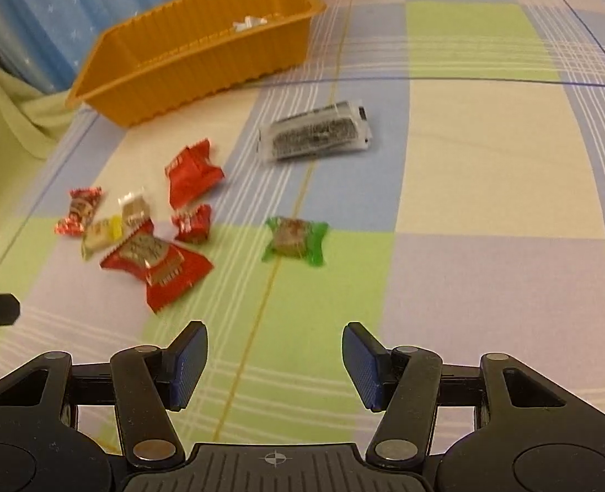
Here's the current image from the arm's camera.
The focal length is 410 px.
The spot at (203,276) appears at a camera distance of 11 in.
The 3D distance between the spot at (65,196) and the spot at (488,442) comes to 17 in.
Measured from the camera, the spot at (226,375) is 9 in away.
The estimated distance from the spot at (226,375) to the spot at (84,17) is 45 in.
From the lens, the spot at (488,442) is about 2 in away.
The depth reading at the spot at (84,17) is 36 in.
